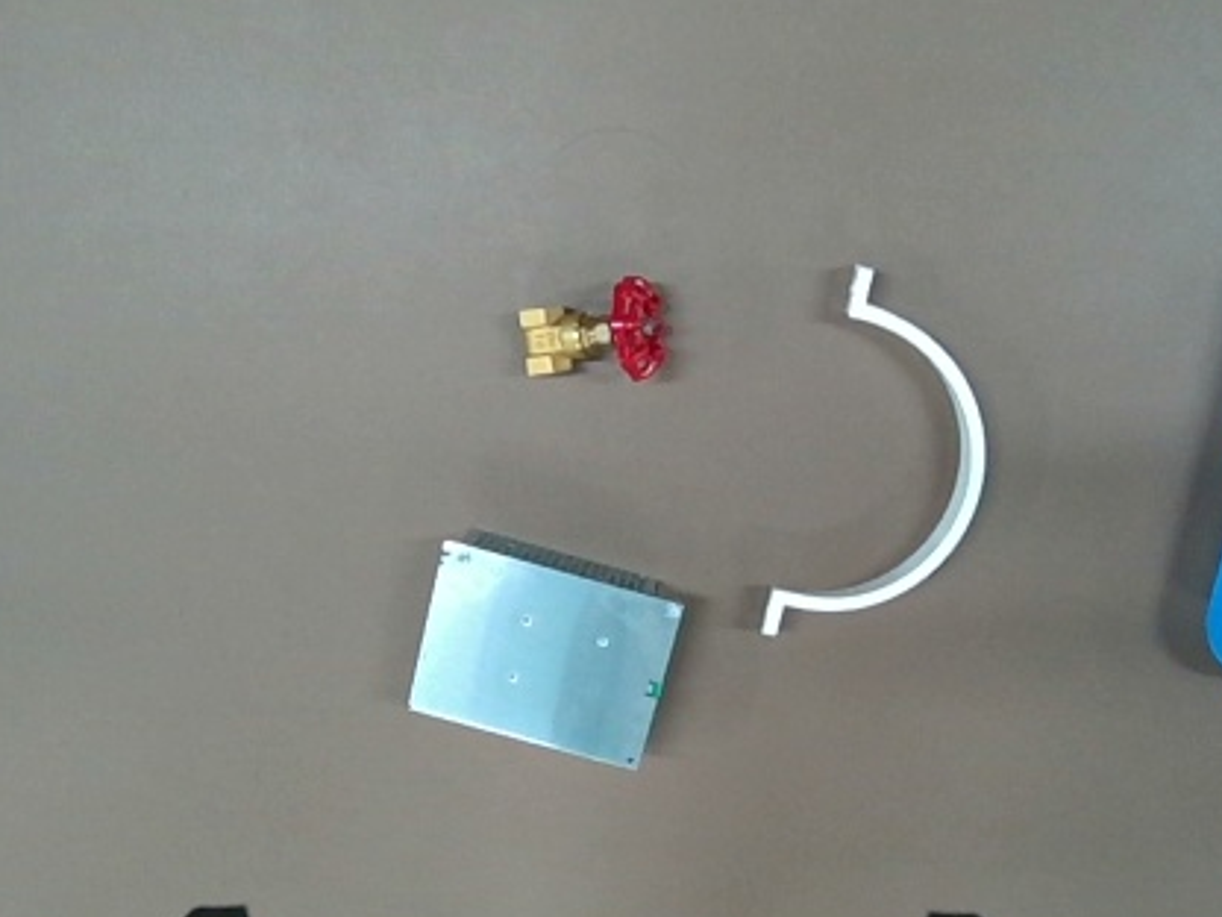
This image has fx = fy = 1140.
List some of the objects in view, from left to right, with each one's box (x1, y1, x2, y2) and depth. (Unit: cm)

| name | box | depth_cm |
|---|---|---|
| silver metal box | [408, 532, 684, 770] | 60.6 |
| brass valve with red handle | [517, 276, 667, 382] | 58.2 |
| white curved plastic handle | [761, 265, 987, 635] | 59.2 |

